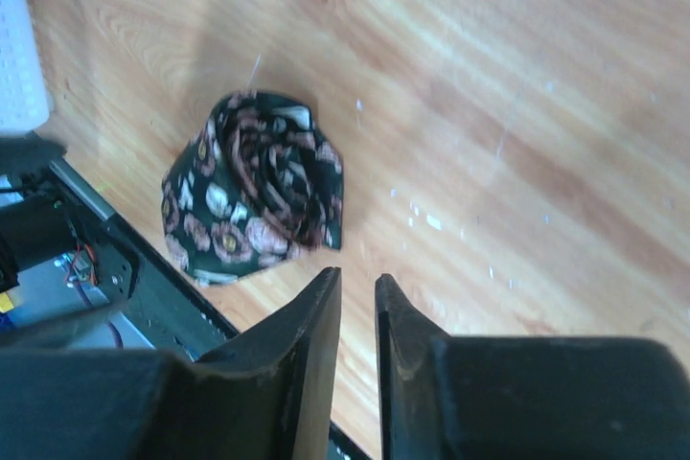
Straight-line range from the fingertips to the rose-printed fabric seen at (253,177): 8.5cm.
